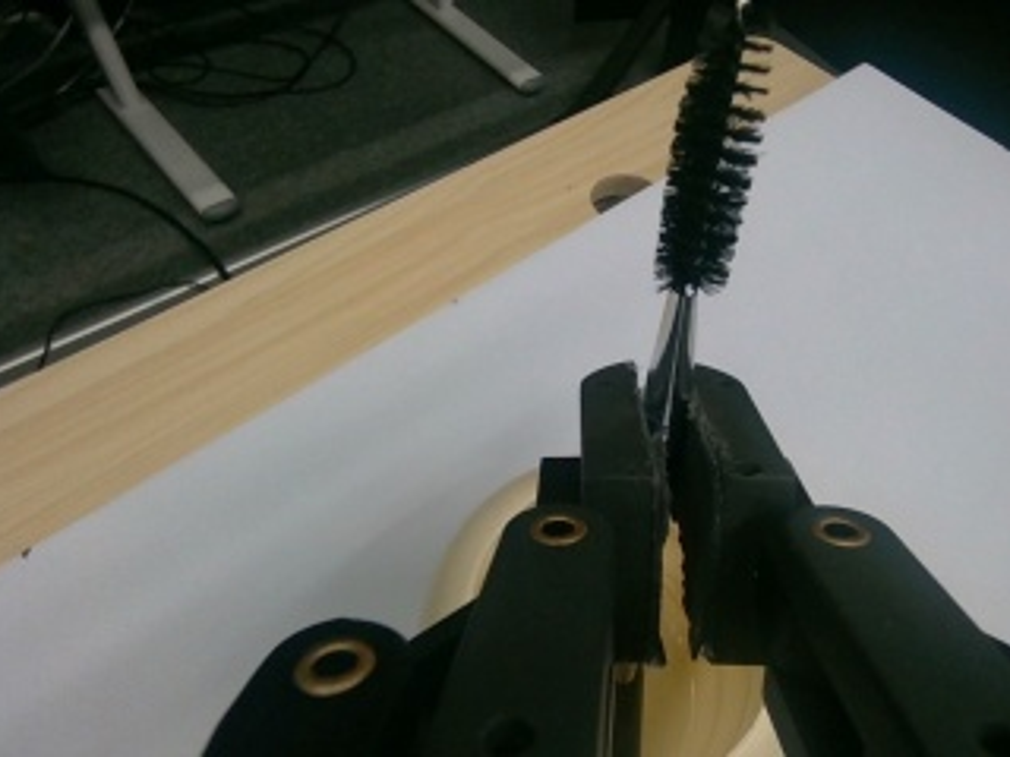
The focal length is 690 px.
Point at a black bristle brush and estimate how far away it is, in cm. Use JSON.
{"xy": [714, 143], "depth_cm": 9.1}
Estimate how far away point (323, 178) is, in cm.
134.2
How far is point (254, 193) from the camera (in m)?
1.298
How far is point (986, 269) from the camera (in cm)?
41.4
